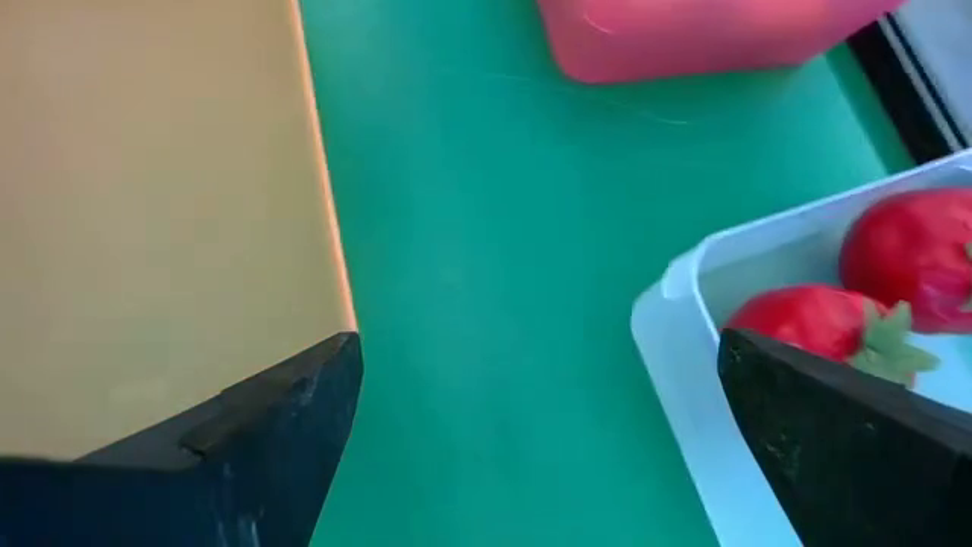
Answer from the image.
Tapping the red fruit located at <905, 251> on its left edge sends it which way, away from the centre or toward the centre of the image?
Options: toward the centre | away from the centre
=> away from the centre
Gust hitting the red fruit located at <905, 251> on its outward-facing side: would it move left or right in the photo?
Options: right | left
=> left
